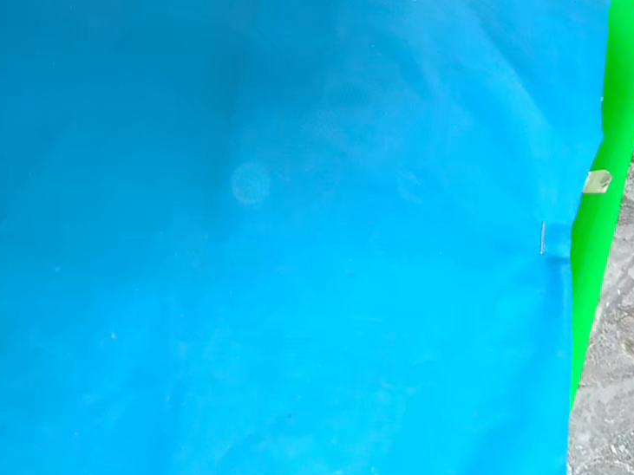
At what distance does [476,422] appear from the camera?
0.670ft

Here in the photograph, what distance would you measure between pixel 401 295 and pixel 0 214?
0.353ft

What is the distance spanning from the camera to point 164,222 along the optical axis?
0.178 meters

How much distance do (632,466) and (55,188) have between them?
366mm

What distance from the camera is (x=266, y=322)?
186 millimetres

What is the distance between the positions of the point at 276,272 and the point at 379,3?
8.7cm

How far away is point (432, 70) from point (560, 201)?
2.85 inches

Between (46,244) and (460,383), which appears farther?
(460,383)

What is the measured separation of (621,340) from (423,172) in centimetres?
24.7

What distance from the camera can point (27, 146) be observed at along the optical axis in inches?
6.70

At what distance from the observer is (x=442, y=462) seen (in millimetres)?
201

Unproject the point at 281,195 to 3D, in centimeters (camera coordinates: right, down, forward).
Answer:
(-0.9, -1.2, 18.6)

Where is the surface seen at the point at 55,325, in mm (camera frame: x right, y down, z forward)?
(-60, 19, 173)

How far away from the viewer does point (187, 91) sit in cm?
17.8

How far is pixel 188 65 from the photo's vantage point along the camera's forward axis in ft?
0.585

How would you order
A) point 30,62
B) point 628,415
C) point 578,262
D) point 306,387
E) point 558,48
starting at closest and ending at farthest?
point 30,62, point 306,387, point 558,48, point 578,262, point 628,415

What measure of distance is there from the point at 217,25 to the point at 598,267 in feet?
0.598

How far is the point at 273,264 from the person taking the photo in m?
0.187

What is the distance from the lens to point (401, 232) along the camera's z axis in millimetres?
197

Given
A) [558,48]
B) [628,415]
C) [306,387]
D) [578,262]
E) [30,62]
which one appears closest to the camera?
[30,62]

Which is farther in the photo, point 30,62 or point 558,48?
point 558,48

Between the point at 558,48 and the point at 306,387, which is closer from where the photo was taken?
the point at 306,387

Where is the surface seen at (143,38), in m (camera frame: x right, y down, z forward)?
(-0.044, -0.051, 0.175)
